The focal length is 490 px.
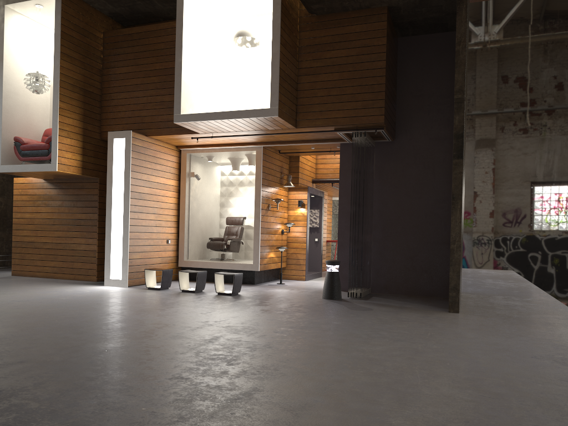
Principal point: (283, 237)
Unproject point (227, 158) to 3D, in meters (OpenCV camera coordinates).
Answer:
(-1.35, -1.90, 11.78)

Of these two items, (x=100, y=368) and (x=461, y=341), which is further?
(x=461, y=341)

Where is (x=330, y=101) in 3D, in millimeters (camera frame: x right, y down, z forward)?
(833, -2414, 8736)

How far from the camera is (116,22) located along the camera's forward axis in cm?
1089

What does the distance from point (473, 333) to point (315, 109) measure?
4.85 meters

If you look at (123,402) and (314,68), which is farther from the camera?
(314,68)

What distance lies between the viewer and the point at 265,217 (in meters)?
10.9

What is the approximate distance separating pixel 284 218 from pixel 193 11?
500 centimetres

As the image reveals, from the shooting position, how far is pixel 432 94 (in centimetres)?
949

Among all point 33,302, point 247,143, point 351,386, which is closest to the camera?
point 351,386

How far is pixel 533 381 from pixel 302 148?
7.91 metres

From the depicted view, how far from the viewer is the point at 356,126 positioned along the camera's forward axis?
866 cm

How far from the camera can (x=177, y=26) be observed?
345 inches

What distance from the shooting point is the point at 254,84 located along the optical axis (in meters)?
10.1

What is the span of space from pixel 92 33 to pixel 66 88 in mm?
1497

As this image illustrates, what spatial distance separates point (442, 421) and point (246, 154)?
29.0 ft

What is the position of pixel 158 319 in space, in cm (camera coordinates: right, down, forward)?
(-159, 104, 623)

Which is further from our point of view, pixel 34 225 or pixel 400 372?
pixel 34 225

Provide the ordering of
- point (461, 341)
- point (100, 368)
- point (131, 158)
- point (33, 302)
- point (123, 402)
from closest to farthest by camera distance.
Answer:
point (123, 402)
point (100, 368)
point (461, 341)
point (33, 302)
point (131, 158)

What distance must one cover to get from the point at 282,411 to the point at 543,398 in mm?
1893

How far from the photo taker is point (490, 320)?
6794 millimetres

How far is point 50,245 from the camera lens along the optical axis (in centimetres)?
1098

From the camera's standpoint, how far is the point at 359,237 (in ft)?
29.0
